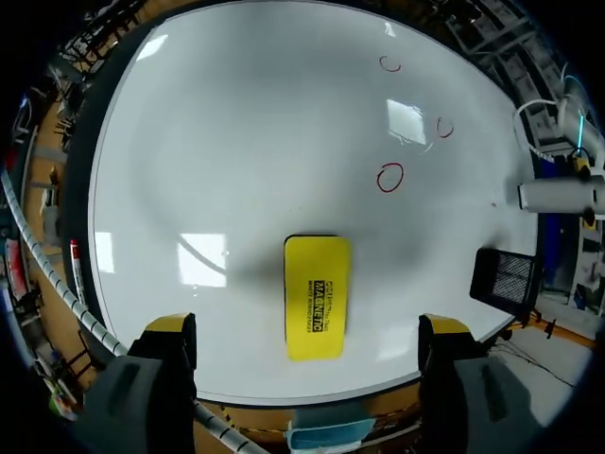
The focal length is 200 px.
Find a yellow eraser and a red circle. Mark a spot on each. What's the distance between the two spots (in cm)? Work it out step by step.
Yellow eraser: at (316, 260), depth ≈ 14.5 cm
Red circle: at (389, 165), depth ≈ 17.5 cm
Offset across the image ≈ 11.4 cm
Depth offset = 17.5 - 14.5 = 3.0 cm
Distance = √(offset across the image² + depth offset²) = √(11.4² + 3.0²) = 11.8 cm
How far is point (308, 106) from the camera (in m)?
0.162
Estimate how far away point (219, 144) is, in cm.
15.3
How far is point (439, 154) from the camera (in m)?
0.184
